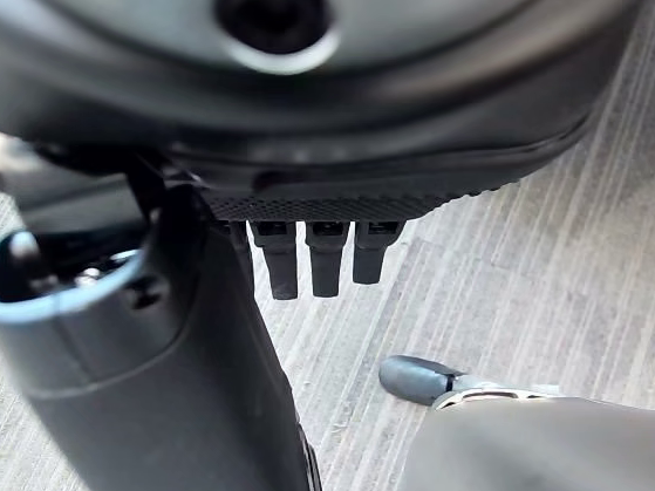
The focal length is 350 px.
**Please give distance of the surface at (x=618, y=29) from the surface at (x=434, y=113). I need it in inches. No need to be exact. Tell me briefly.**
Estimated: 1 inch.

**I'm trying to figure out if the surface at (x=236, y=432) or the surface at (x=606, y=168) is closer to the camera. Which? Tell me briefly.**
The surface at (x=236, y=432), it seems.

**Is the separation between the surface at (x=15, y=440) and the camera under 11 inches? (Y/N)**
N

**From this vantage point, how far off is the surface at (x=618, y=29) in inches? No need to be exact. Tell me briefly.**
Roughly 2 inches from the viewpoint.

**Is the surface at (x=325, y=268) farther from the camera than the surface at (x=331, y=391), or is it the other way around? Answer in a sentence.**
The surface at (x=331, y=391) is the more distant one.

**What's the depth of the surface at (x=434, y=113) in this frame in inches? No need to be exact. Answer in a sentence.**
The depth is 2 inches.

